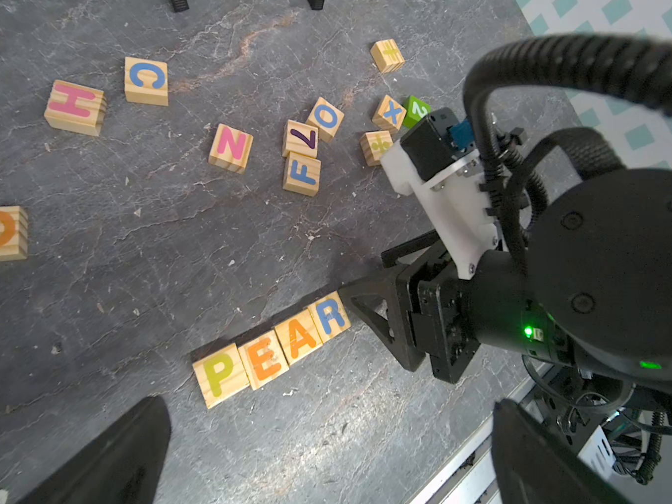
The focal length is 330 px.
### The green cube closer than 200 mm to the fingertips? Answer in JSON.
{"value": false}

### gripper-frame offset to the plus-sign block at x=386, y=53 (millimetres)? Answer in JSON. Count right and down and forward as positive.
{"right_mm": 70, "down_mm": -84, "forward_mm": 364}

